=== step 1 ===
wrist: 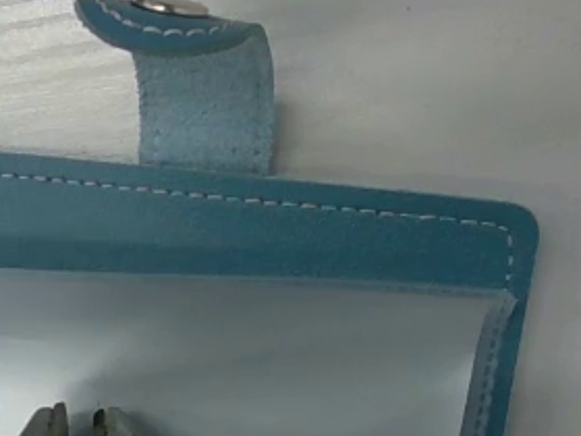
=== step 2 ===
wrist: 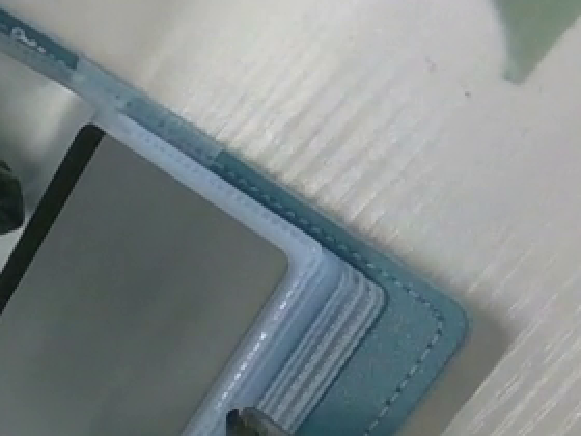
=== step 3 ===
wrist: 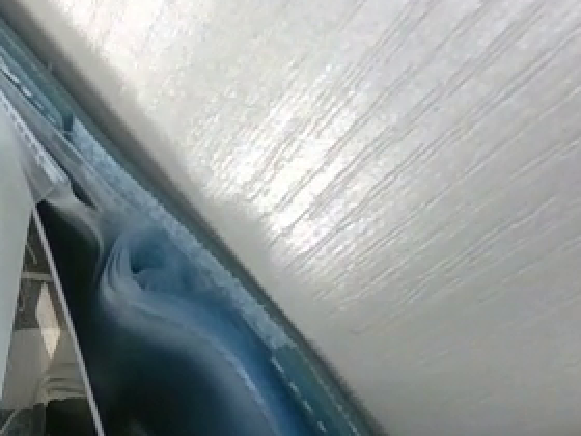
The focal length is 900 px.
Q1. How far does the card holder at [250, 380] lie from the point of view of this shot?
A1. 0.109 meters

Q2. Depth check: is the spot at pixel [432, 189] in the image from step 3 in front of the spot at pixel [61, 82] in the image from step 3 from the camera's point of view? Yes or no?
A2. yes

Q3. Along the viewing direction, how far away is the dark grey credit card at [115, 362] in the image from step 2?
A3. 0.172 meters

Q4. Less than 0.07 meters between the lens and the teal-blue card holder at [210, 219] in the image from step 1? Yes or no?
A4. no

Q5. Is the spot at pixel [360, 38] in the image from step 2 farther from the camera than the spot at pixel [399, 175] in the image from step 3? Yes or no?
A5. yes

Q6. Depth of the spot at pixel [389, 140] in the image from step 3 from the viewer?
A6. 0.092 meters

